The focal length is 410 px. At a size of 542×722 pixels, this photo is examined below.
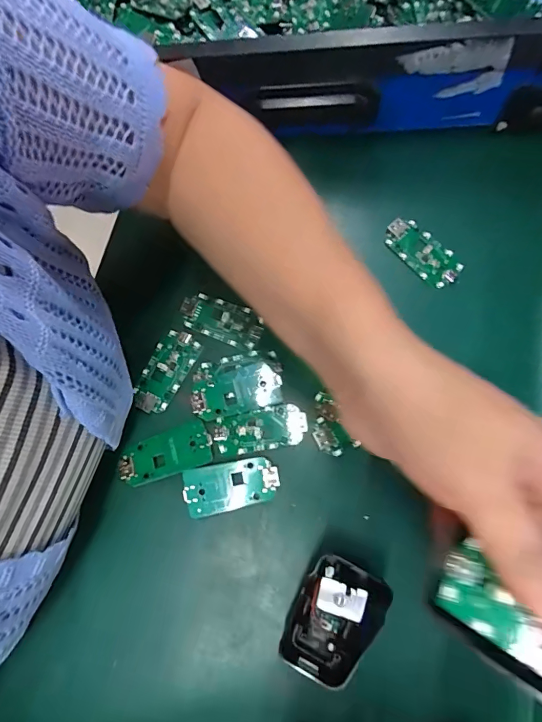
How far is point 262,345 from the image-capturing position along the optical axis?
0.990 ft

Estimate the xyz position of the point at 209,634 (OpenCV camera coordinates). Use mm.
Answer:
(-38, 172, 256)

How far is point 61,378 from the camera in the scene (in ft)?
0.62

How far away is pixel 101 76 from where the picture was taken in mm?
180

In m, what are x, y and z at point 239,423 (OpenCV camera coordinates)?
(-0.022, 0.044, 0.288)

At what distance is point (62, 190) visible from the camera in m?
0.20

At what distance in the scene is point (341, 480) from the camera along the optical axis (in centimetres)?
27.7

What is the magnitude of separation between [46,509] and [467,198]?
1.284ft

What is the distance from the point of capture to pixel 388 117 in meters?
0.32

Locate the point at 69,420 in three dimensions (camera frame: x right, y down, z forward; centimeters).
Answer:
(-10.5, 3.1, 21.3)

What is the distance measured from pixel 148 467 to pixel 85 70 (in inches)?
8.82

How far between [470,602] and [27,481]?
202 mm

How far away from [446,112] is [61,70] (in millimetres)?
283

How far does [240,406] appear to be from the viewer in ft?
0.95

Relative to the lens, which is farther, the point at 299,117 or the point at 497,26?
the point at 299,117

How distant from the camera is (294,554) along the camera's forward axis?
26.7 cm

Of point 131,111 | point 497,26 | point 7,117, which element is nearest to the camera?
point 7,117

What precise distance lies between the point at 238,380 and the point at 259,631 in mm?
162

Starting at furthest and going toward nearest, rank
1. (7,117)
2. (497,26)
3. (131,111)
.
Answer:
(497,26) > (131,111) > (7,117)

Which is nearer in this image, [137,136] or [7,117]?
[7,117]

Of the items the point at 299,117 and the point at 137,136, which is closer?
the point at 137,136

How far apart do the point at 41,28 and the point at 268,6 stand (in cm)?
28.2

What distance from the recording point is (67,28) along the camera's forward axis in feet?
0.56
